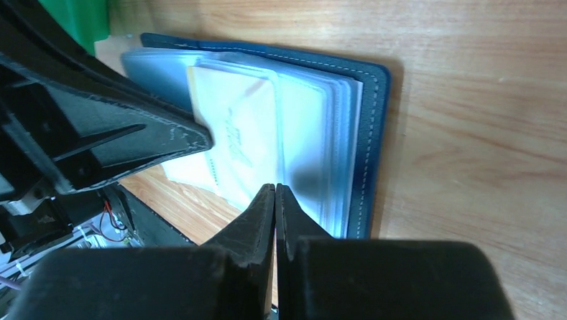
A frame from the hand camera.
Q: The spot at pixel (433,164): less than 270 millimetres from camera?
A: Yes
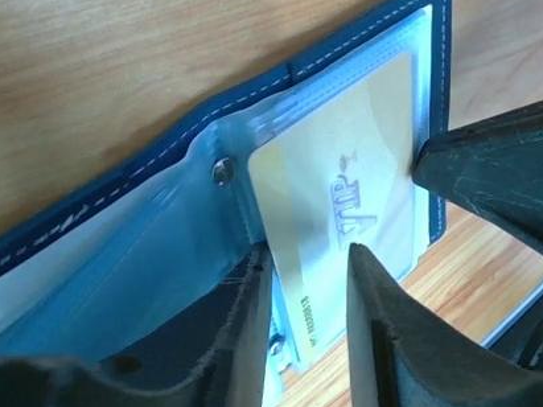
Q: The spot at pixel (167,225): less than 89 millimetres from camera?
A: No
